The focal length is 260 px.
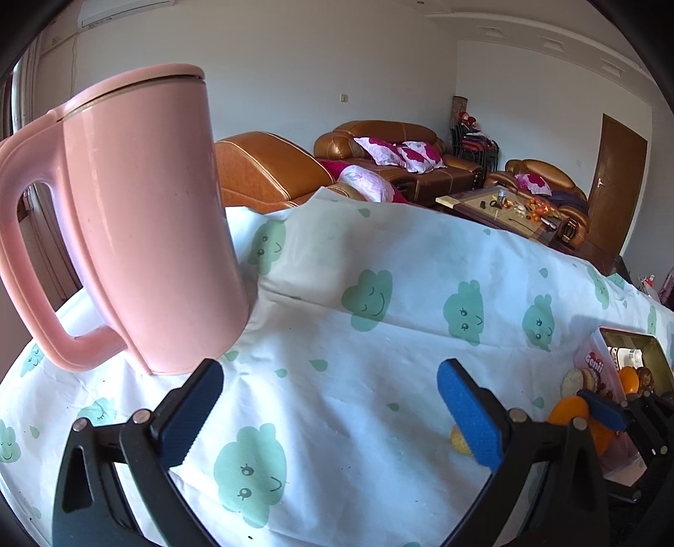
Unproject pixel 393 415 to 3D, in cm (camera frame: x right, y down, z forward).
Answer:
(4.4, 8.6, 15.6)

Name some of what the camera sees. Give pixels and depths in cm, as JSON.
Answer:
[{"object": "pink kettle", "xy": [142, 228], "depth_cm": 11.8}]

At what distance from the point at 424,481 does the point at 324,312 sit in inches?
6.33

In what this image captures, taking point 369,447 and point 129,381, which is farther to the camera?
point 129,381

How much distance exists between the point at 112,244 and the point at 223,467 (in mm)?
147

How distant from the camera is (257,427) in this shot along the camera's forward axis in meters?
0.140

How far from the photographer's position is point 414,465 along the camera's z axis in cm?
12.6

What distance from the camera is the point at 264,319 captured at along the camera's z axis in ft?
0.709

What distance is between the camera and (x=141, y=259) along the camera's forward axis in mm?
125

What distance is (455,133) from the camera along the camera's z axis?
10.271ft

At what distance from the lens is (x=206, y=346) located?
0.182 meters

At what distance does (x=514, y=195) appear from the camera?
176.6cm

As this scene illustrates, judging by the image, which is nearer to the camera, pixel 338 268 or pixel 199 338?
pixel 199 338

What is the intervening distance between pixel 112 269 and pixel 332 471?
0.591 feet

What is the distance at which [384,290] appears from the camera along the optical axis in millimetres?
238

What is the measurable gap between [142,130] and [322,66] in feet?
8.834

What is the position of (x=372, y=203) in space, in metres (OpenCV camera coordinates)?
(0.046, -0.091, 0.264)

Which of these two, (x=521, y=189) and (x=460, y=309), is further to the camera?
(x=521, y=189)
